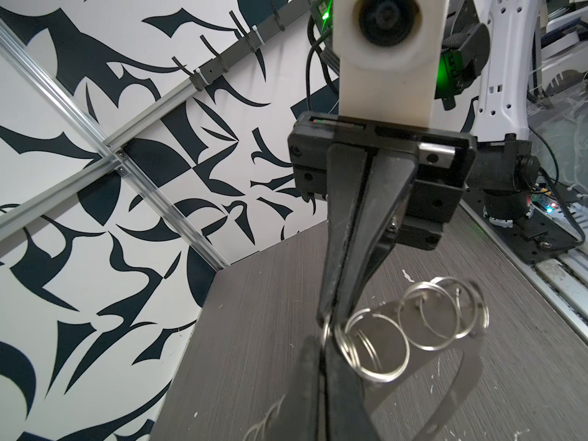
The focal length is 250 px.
Which lies at a shorter distance from the camera: the point at (90,110) or the point at (380,68)?
Answer: point at (380,68)
Tell me the distance from the camera to the point at (265,225). (in cm) Roughly is fine. Just the number.
Answer: 82
Give me the range from the camera to the point at (416,81). (in cm) Roughly is fine. Just the number.
Answer: 10
the depth at the point at (483,241), in cm? Roughly is fine. Just the number.
Answer: 39
